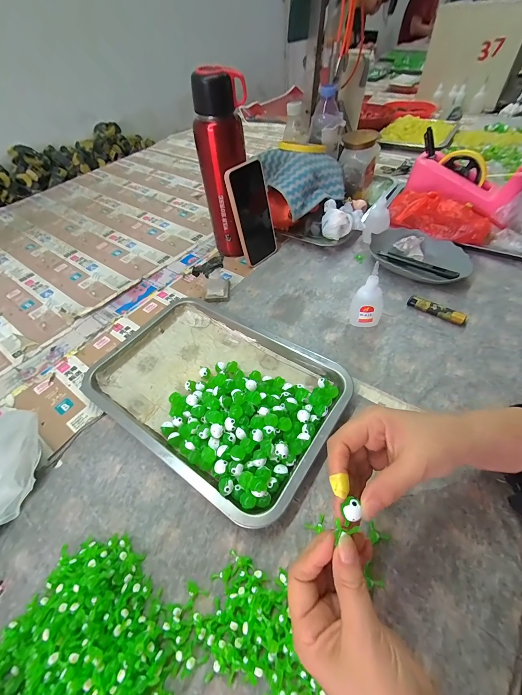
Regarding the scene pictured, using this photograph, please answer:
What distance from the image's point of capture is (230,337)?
441mm

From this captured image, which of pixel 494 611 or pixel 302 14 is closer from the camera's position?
pixel 494 611

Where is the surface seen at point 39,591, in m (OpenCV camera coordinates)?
(-0.200, 0.220, 0.264)

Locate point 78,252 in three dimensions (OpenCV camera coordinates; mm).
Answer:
(-387, -201, 619)

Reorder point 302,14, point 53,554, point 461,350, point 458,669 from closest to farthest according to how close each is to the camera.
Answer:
1. point 458,669
2. point 53,554
3. point 461,350
4. point 302,14

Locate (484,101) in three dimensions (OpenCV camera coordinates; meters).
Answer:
(0.782, -0.862, 1.024)

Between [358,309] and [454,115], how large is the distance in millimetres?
1073

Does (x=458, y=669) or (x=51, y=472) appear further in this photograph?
(x=51, y=472)

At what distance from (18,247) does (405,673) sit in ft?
2.877

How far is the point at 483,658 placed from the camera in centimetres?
21.7

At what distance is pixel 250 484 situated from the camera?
0.946 feet

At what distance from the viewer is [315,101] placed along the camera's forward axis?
68.3cm

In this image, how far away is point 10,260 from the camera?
0.613 metres

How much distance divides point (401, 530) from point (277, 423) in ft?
0.494

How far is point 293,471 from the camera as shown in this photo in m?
0.306

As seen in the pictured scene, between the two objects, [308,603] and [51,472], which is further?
[51,472]

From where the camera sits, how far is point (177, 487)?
1.028ft

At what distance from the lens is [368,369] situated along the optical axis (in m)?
0.391

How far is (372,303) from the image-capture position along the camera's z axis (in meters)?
0.407

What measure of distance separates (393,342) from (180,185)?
28.38 inches

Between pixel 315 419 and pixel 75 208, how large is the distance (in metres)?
0.804

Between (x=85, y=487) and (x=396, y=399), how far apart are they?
1.213 feet

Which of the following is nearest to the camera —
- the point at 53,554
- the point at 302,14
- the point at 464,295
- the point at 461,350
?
the point at 53,554
